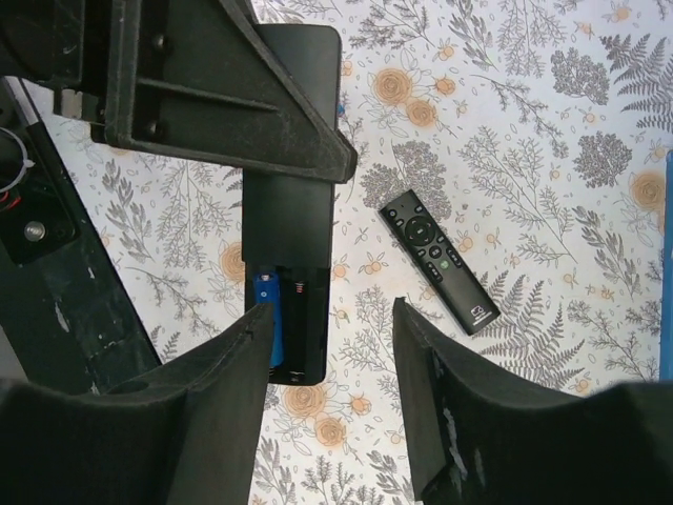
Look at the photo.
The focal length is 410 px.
1. Estimate the camera's range to the buttoned remote seen at 439,260.
Roughly 0.402 m.
2. Estimate the camera's range to the point at 260,332.
Roughly 0.119 m.
3. Estimate the camera's range to the counter seen at 547,126.
Roughly 0.427 m.
